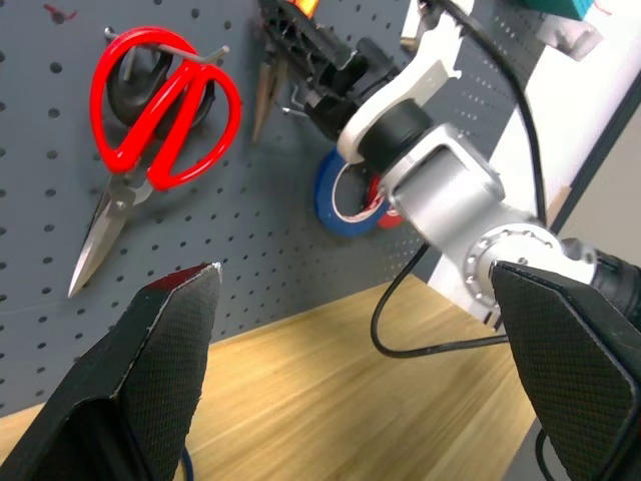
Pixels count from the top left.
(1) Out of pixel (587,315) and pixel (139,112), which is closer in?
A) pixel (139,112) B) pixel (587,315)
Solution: B)
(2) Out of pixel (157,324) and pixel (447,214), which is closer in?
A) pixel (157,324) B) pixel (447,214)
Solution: A)
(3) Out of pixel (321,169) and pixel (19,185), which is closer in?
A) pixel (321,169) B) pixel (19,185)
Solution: B)
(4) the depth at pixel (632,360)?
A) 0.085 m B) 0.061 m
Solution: B)
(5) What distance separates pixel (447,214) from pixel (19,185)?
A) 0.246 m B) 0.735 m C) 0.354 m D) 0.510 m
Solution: A)
